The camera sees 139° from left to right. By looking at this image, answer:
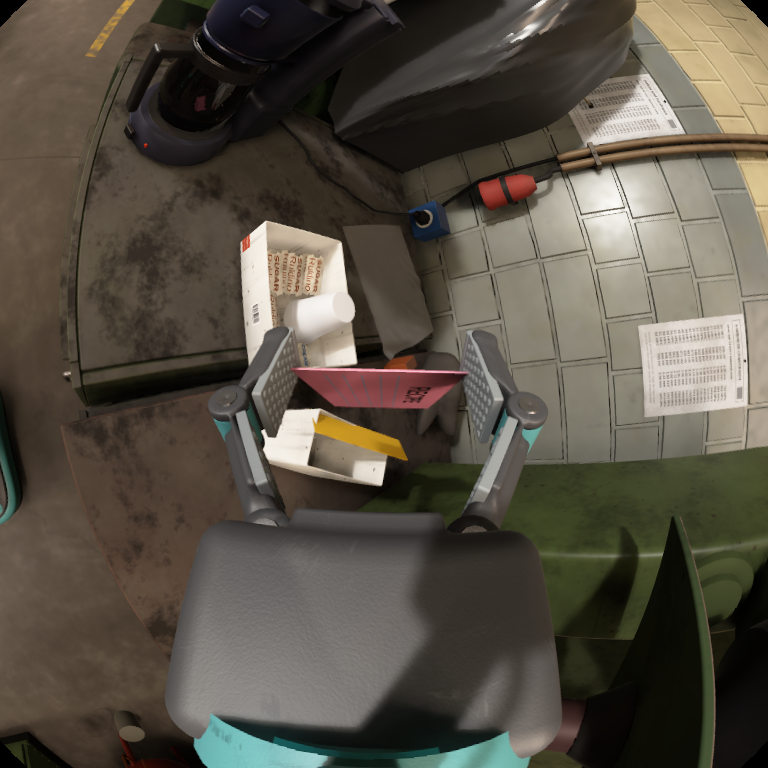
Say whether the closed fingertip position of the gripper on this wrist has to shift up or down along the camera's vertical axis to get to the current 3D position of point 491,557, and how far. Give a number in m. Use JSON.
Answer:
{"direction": "down", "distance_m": 0.042}

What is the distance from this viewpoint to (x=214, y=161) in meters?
0.346

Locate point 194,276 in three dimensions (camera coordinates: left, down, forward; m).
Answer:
(0.241, -0.137, 0.337)

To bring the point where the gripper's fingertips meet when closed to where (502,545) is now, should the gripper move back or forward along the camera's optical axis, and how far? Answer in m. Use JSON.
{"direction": "back", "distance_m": 0.085}

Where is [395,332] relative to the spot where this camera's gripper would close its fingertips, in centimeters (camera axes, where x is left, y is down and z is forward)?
(-2.7, -10.2, 54.5)

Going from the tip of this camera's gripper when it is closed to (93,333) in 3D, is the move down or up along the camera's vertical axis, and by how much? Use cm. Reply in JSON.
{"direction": "up", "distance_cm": 4.3}

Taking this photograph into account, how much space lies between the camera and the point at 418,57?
0.364 m

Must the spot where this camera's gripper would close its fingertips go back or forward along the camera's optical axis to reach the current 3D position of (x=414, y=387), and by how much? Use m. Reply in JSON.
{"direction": "forward", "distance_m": 0.030}

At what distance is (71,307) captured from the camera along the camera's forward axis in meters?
0.210

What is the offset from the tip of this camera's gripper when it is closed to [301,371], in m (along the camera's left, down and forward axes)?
(0.034, 0.005, -0.001)

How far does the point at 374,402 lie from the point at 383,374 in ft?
0.301

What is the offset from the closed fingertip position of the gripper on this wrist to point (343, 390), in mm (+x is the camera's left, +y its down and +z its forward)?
(21, 14, 44)

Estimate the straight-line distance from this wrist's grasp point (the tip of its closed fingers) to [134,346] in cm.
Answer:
31.0

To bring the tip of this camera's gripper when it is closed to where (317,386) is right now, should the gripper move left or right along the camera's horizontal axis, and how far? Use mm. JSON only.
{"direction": "left", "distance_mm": 34}

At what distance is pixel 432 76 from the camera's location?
0.366 m

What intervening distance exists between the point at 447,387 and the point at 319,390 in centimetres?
7.3

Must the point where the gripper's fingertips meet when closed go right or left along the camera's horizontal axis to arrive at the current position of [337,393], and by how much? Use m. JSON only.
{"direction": "left", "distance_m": 0.026}

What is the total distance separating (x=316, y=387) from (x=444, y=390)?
0.071m

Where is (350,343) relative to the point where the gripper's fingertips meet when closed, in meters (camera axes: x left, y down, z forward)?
(0.049, -0.051, 0.339)

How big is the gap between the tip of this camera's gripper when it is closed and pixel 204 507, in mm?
329
